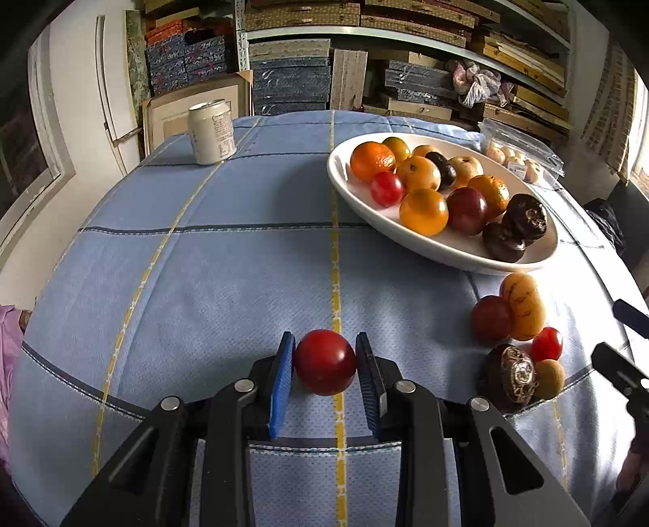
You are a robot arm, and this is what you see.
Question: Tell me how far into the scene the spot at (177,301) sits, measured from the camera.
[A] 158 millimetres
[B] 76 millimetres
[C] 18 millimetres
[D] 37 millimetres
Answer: [A]

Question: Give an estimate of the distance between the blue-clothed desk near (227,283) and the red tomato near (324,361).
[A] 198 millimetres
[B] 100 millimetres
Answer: [B]

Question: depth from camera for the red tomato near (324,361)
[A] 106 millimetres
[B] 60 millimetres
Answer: [A]

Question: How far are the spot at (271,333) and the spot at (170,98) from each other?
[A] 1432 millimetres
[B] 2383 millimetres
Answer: [A]

